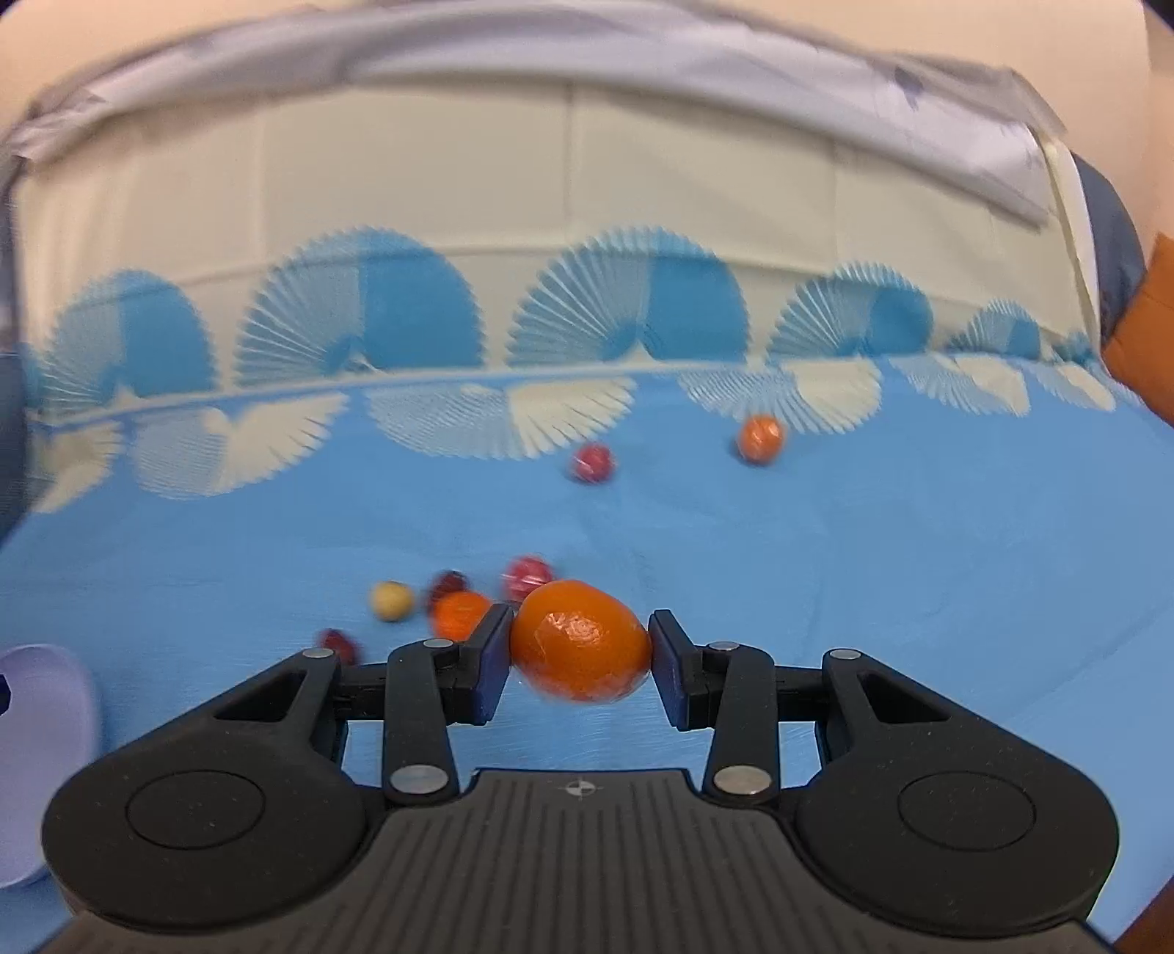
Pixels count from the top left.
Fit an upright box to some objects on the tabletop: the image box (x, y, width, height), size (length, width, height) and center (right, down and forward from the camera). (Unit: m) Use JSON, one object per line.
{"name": "yellow fruit", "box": [369, 581, 45, 41], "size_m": [0.025, 0.017, 0.017], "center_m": [-0.120, 0.080, 0.319]}

